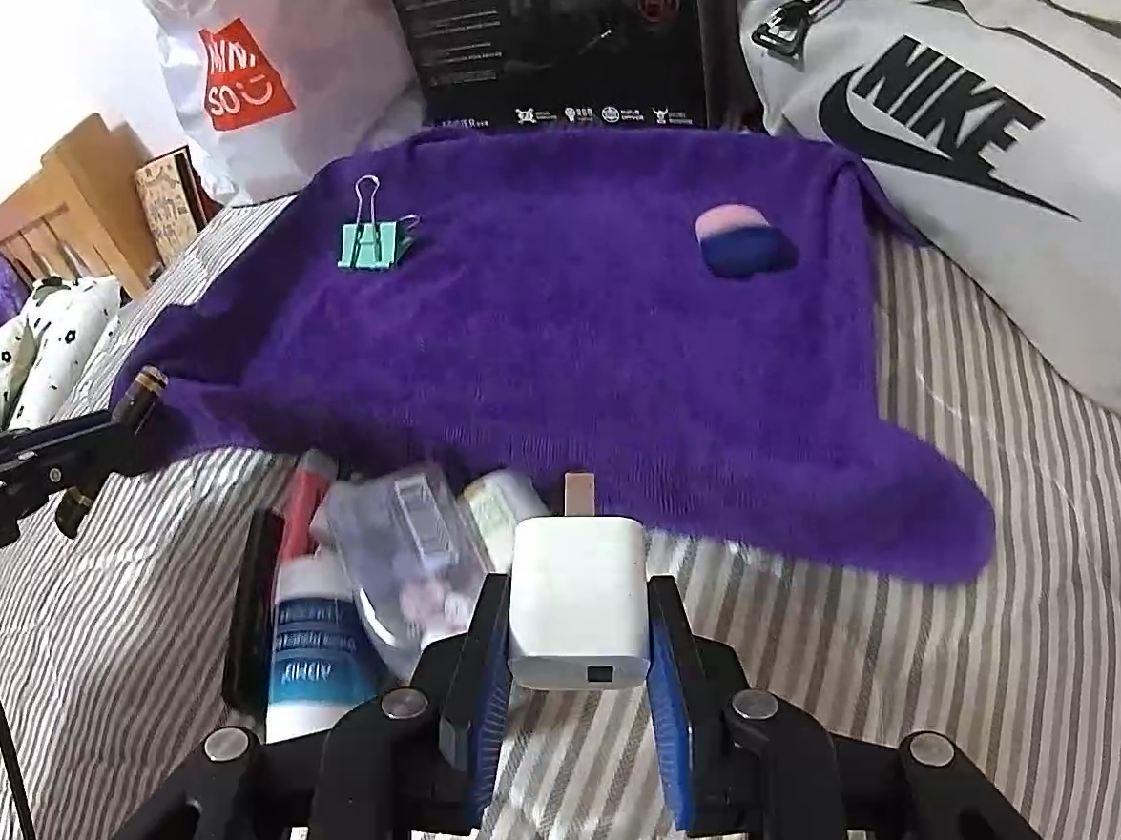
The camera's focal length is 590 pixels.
Does the teal binder clip or the towel sit farther from the camera? Answer in a sentence. Answer: Of the teal binder clip and the towel, the one with the larger depth is the teal binder clip.
Does the pink-and-blue eraser or the white-and-blue bottle sit farther from the camera? Answer in a sentence. Answer: Of the pink-and-blue eraser and the white-and-blue bottle, the one with the larger depth is the pink-and-blue eraser.
What's the distance to the white charger plug from the camera position? Measure in centimeters. Answer in a sentence. Answer: Seen from the camera, the white charger plug lies at a depth of 10.4 cm.
Report the point-to-point distance between the white charger plug near (579, 606) and the pink-and-blue eraser near (739, 242). Measure in centimeters. Answer in a sentence. Answer: The vector from the white charger plug to the pink-and-blue eraser has a length of 19.2 cm.
